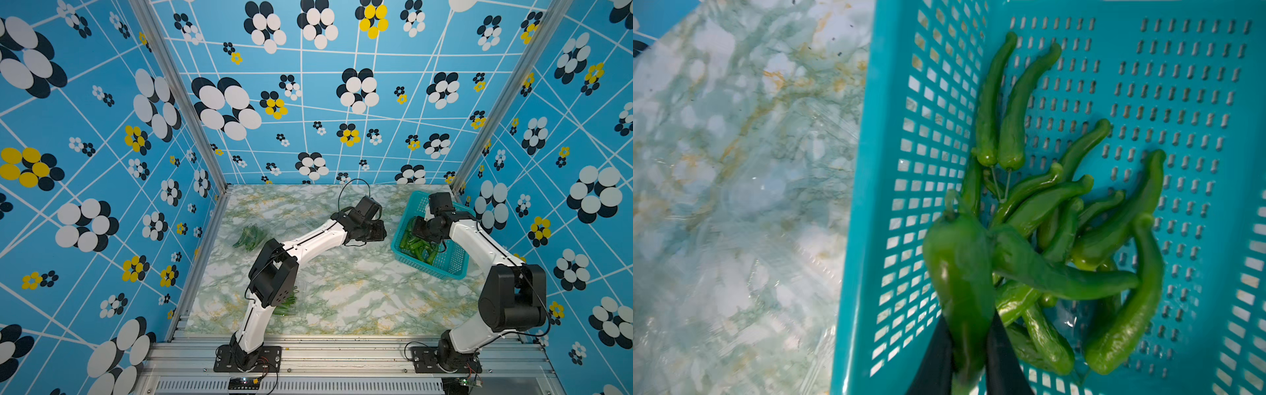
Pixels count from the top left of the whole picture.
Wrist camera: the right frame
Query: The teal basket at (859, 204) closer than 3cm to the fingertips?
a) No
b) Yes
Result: a) No
